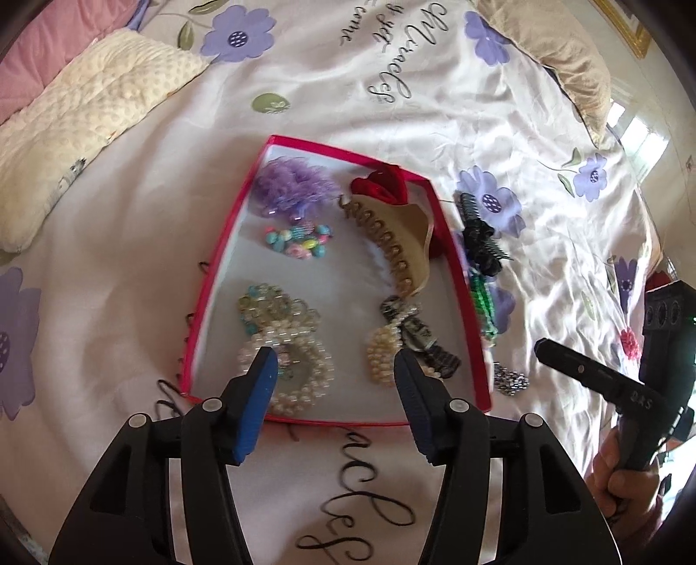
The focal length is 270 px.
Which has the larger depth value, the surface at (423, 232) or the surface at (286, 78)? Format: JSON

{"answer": "surface at (286, 78)"}

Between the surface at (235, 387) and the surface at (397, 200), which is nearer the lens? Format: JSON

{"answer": "surface at (235, 387)"}

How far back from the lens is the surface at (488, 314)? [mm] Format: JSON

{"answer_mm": 257}

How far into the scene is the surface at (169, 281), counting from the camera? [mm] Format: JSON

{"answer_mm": 171}

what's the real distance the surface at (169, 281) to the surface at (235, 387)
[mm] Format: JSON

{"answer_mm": 130}

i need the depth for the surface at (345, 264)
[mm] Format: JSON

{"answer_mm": 232}

